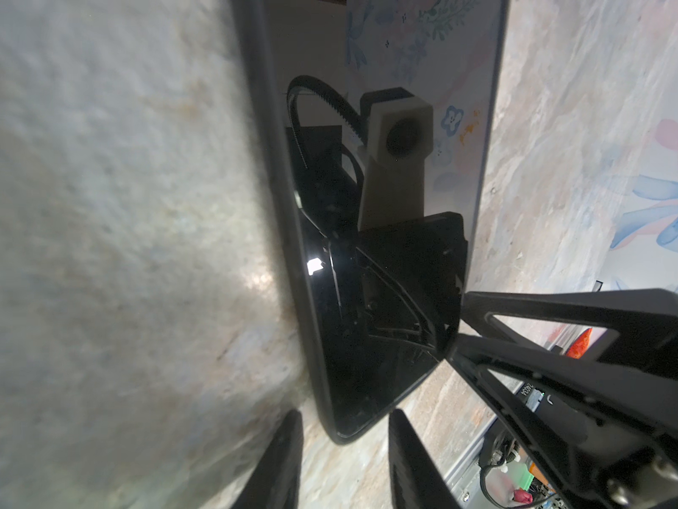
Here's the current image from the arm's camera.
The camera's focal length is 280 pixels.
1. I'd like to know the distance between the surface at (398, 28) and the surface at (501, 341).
Just about 10.7 cm.
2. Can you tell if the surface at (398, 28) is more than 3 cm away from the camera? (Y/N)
Y.
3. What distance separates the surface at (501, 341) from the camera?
Maybe 11.2 cm.
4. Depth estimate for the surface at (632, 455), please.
Its depth is about 9.4 cm.
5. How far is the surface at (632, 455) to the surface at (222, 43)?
They're about 16.2 cm apart.
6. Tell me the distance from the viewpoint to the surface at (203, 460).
Its depth is about 7.7 cm.
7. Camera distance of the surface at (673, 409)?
Close to 8.0 cm.
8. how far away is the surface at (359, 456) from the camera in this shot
Estimated at 13.2 cm.
